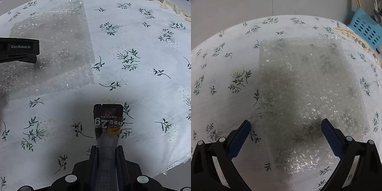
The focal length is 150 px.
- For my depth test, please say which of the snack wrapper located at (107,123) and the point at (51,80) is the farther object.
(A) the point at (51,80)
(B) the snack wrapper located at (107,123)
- (A) the point at (51,80)
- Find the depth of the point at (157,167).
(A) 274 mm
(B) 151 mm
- (B) 151 mm
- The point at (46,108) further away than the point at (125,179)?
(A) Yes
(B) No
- (A) Yes
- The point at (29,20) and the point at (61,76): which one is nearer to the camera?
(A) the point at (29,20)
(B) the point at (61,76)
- (B) the point at (61,76)
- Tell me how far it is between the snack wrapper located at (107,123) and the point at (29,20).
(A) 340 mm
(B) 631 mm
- (A) 340 mm
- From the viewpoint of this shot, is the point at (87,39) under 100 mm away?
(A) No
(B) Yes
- (A) No
